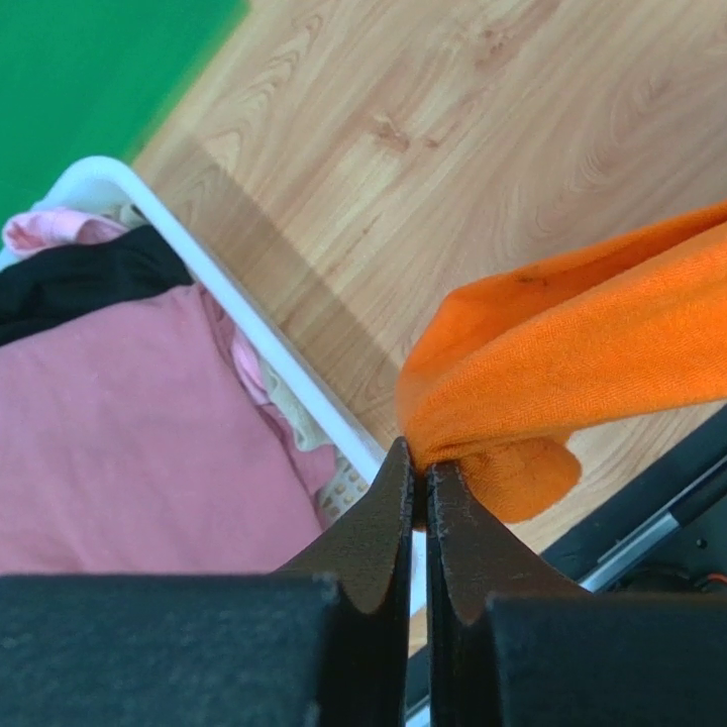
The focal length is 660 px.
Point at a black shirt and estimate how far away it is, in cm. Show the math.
Position in the image: (67, 287)
Opposite edges: (47, 249), (69, 320)
Span in the image = sqrt((69 - 47)^2 + (320 - 249)^2) = 74 px
True span: about 4.5 cm
Depth = focal length * true span / span in the image = 660 * 4.5 / 74 = 40.1 cm
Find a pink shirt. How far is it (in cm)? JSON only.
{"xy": [118, 424], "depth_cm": 40.7}
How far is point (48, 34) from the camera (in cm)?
52.4
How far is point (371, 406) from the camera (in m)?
0.483
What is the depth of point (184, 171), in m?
0.506
